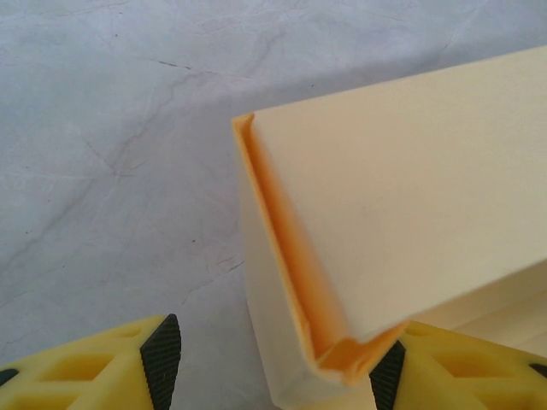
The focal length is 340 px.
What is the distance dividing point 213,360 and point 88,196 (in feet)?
0.294

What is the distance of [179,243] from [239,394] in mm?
65

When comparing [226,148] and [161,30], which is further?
[161,30]

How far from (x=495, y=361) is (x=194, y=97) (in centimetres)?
16.2

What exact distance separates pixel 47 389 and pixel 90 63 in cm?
16.9

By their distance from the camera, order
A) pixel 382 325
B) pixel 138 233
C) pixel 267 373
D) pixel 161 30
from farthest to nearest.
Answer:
pixel 161 30, pixel 138 233, pixel 267 373, pixel 382 325

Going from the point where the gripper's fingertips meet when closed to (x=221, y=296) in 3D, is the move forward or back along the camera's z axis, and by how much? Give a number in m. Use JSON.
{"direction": "forward", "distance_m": 0.047}

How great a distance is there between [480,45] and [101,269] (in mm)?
248

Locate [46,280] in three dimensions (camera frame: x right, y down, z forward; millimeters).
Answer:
(-91, 30, 135)

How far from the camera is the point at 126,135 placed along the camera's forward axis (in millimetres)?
162

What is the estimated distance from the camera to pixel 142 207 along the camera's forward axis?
150 mm

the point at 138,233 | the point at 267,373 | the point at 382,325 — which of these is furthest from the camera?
the point at 138,233

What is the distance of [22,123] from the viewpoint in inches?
6.28

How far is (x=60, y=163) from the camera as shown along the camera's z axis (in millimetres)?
154

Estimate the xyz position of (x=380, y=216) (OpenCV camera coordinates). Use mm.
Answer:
(22, 2, 65)

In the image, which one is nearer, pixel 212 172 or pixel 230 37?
pixel 212 172

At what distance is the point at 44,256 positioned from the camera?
0.455 feet

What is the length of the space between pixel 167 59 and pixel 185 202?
0.277 ft

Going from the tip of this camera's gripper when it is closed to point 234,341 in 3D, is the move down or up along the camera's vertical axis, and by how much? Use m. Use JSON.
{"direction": "down", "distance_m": 0.019}

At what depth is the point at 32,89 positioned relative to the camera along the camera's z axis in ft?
0.546

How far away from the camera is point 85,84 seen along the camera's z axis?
170 mm

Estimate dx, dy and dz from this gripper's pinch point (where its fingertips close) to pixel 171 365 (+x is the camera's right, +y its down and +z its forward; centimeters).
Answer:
(-2.6, 0.7, -0.5)

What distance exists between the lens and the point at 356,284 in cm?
5.8

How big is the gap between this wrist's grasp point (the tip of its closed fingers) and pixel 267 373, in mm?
42

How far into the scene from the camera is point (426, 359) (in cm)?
6.4

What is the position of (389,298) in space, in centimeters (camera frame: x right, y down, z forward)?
(2.0, 1.6, 5.7)

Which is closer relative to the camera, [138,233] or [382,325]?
[382,325]
